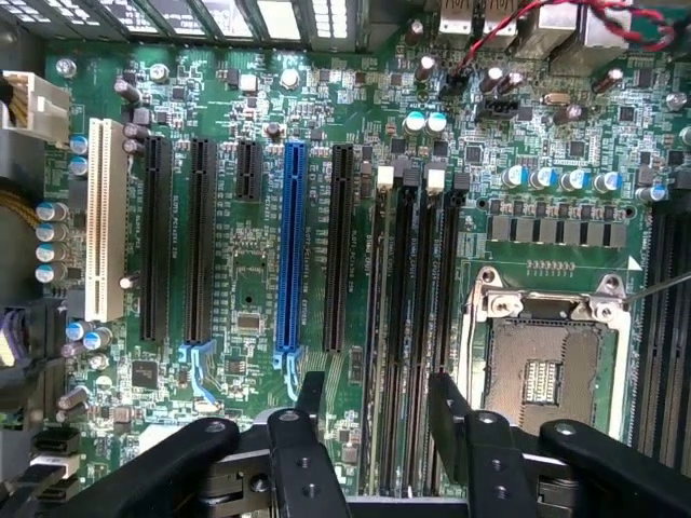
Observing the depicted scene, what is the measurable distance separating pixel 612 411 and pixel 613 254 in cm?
7.3

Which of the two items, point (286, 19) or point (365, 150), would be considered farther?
point (365, 150)

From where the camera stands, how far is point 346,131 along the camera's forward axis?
0.19 m

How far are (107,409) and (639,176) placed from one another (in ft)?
0.87

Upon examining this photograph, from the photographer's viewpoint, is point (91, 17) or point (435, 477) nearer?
point (91, 17)

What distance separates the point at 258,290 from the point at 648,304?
17.7 cm

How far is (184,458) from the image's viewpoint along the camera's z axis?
8.6 cm

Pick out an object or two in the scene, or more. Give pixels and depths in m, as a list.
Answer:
- green motherboard [249,292]: 0.194 m
- silver-framed square processor socket [540,372]: 0.192 m

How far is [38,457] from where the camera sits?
19.3cm

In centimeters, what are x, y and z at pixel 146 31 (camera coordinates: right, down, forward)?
(-8.6, -10.0, 18.1)

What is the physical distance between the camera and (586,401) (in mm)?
193

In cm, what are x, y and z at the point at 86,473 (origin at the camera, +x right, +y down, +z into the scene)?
(-12.2, 9.9, 19.9)

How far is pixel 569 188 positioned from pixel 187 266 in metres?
0.17

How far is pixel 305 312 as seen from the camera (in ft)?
0.64

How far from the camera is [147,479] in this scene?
8.0 centimetres

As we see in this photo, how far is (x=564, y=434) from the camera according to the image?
0.09m

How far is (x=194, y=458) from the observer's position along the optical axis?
88 mm
